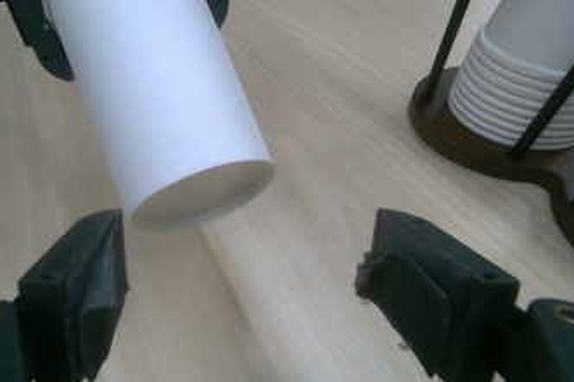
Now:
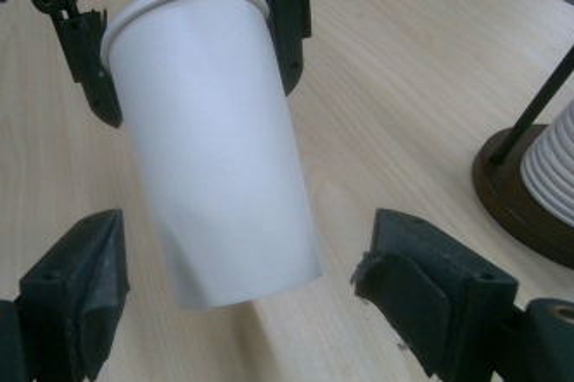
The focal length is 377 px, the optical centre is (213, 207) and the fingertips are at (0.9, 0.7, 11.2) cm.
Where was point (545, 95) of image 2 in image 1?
[452, 29]
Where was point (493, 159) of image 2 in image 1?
[423, 97]
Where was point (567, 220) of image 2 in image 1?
[491, 137]
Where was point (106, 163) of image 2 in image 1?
[74, 143]
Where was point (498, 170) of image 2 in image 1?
[430, 106]
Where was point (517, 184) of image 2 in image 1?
[447, 114]
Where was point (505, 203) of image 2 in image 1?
[440, 132]
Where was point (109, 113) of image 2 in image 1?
[58, 66]
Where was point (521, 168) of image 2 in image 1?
[448, 101]
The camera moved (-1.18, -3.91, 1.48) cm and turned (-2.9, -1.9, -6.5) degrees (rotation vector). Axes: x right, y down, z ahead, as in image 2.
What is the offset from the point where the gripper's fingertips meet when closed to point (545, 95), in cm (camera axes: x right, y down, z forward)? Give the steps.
Match in image 1: (452, 29)
Lens distortion: small
Corrected for the turn = (452, 29) rotated by (2.9, 1.9, 6.5) degrees = (497, 31)
Disparity in y = 31 − 95 = -64 px
Pixels from centre = 31 − 207 = -176 px
Depth = (focal length × move down − pixels from centre × move ahead) / disparity = (377 × (-3.91) − (-176) × 1.48) / (-64) = (-1474.07 − (-260.48)) / (-64) = -1213.59 / (-64) = 19.0 cm
Right of the camera ≈ 16.9 cm
Down from the camera ≈ -5.6 cm
From the fingertips = (right, down, depth) − fingertips = (16.9, -5.6, 19.0) − (0.9, 0.7, 11.2) = (16.0, -6.3, 7.8) cm
Between the fingers? no
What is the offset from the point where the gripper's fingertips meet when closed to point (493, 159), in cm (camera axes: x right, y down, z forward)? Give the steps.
Match in image 1: (423, 97)
Lens distortion: small
Corrected for the turn = (423, 97) rotated by (2.9, 1.9, 6.5) degrees = (456, 100)
Disparity in y = 100 − 159 = -59 px
Pixels from centre = 100 − 207 = -107 px
Depth = (focal length × move down − pixels from centre × move ahead) / disparity = (377 × (-3.91) − (-107) × 1.48) / (-59) = (-1474.07 − (-158.36)) / (-59) = -1315.71 / (-59) = 22.3 cm
Right of the camera ≈ 16.8 cm
Down from the camera ≈ -2.8 cm
From the fingertips = (right, down, depth) − fingertips = (16.8, -2.8, 22.3) − (0.9, 0.7, 11.2) = (15.9, -3.5, 11.1) cm
Between the fingers? no
